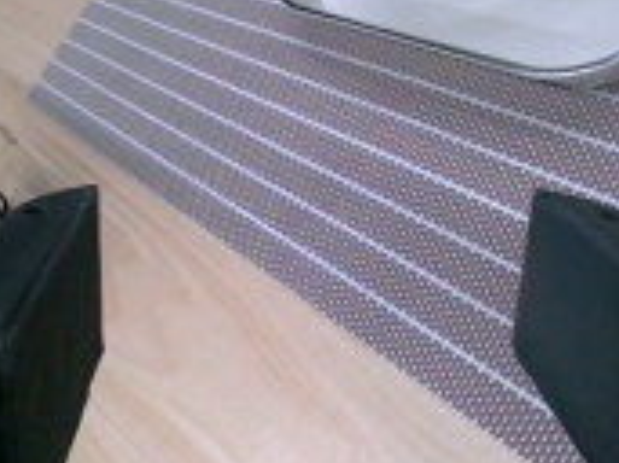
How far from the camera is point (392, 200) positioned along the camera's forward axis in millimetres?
238

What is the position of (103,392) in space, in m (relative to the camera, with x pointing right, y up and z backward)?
(-0.074, -0.057, -0.278)

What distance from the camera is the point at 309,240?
250mm

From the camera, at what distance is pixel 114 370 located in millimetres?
279

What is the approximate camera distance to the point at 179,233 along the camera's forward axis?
288 millimetres

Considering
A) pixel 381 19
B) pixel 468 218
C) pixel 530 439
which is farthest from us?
pixel 381 19

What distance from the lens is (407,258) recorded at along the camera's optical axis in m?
0.227

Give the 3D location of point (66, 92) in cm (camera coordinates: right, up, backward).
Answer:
(-12.0, 6.9, -37.7)

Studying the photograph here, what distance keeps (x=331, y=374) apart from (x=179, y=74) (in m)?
0.159

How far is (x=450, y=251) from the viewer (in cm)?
22.0

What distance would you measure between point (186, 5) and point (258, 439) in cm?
20.1

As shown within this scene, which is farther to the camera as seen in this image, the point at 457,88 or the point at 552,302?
the point at 457,88

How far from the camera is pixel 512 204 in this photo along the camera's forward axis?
0.215 meters

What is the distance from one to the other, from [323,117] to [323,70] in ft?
0.067

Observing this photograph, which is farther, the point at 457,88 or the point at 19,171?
the point at 19,171

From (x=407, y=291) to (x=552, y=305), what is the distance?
0.123 m

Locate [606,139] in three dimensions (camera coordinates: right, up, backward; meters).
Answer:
(0.075, 0.024, -0.207)

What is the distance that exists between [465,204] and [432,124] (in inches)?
1.21

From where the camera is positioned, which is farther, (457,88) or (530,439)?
(457,88)

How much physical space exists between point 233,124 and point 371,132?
0.064m

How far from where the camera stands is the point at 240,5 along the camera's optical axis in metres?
0.321

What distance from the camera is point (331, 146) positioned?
0.854 ft

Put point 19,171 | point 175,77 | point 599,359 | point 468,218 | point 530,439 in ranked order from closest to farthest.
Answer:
1. point 599,359
2. point 530,439
3. point 468,218
4. point 175,77
5. point 19,171
